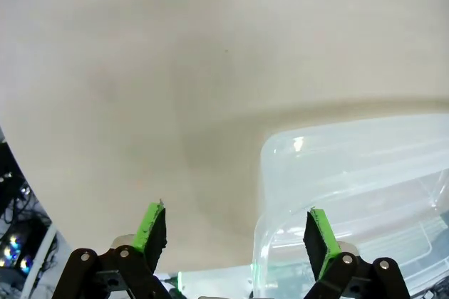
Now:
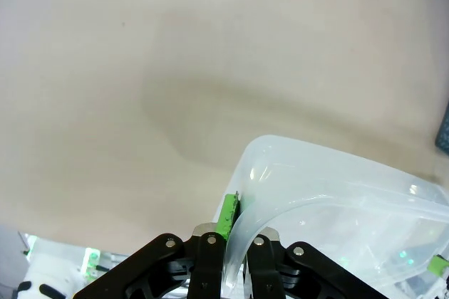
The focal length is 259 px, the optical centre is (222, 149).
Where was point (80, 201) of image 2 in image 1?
[292, 208]
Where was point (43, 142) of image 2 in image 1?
[239, 147]
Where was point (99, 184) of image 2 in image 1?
[322, 179]
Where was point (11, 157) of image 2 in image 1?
[176, 184]
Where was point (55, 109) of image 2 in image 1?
[259, 93]
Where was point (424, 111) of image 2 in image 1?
out of view
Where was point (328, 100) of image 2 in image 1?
out of view
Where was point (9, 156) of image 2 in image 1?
[172, 183]
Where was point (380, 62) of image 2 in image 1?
out of view
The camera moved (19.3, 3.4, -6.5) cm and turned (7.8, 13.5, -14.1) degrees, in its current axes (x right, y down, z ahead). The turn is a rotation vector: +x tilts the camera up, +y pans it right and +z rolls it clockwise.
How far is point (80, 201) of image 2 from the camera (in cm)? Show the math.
Same point in image 1: (292, 208)
Lens distortion: too large to triangulate
Depth ≈ 32.6 cm
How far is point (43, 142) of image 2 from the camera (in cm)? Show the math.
Same point in image 1: (239, 147)
Lens distortion: too large to triangulate
Depth ≈ 28.2 cm
